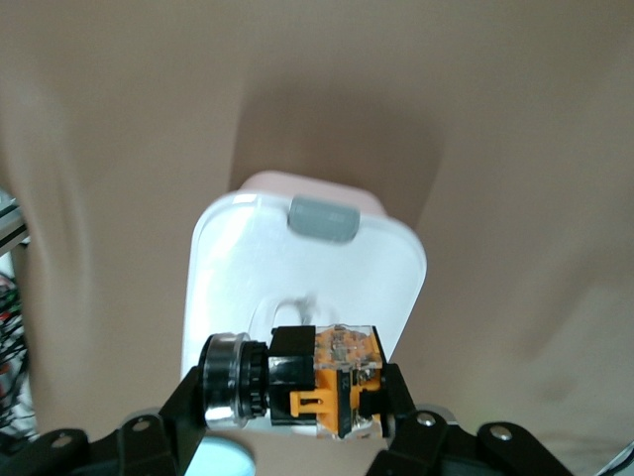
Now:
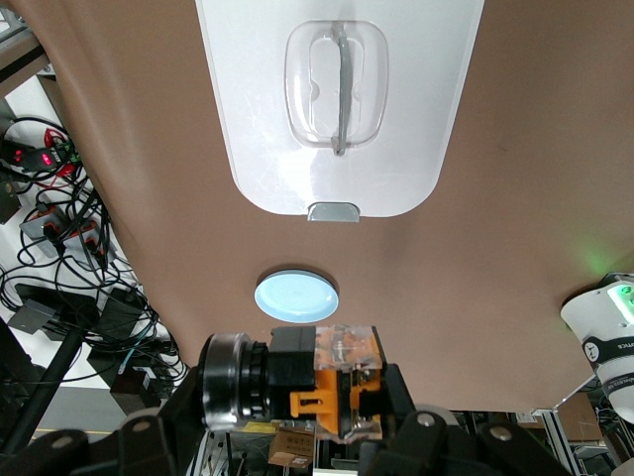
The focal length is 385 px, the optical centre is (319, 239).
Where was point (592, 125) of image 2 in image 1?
[490, 358]
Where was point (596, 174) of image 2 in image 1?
[493, 392]
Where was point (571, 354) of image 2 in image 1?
out of view
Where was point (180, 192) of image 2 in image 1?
[118, 355]
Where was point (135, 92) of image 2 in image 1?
[102, 270]
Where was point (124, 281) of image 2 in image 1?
[16, 426]
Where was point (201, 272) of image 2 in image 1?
[114, 428]
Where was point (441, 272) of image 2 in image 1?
[358, 455]
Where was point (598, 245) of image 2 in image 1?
hidden
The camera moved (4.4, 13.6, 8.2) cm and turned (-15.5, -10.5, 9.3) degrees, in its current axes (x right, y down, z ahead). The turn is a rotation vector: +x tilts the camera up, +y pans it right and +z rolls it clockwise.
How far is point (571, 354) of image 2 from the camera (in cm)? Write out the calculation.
In image 1: out of view, so can't triangulate
Estimated depth ≈ 103.8 cm
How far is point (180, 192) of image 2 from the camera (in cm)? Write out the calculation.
In image 1: (118, 355)
Lens distortion: small
Without the rotation = (118, 355) rotated by (15.5, 10.5, -9.3) degrees = (219, 265)
Parallax in y = 265 − 192 = 73 px
Pixels from centre = 265 − 239 = 26 px
Depth = (focal length × move down − pixels from centre × move ahead) ÷ parallax = (385 × 13.6 − 26 × 8.2) ÷ 73 = (5236 − 213.2) ÷ 73 = 5022.8 ÷ 73 = 68.8 cm
